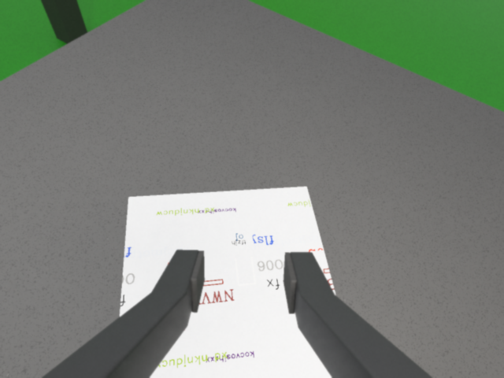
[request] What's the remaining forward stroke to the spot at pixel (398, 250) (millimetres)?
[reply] 217 millimetres ahead.
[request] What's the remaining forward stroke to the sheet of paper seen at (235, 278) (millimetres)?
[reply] 178 millimetres ahead.
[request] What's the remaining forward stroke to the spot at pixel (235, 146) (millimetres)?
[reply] 313 millimetres ahead.
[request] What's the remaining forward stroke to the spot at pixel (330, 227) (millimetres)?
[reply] 232 millimetres ahead.
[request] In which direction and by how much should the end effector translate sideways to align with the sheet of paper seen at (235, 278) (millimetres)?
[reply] 11 millimetres to the left to line up with the sheet of paper seen at (235, 278).
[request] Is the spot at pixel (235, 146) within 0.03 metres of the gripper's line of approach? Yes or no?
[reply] yes
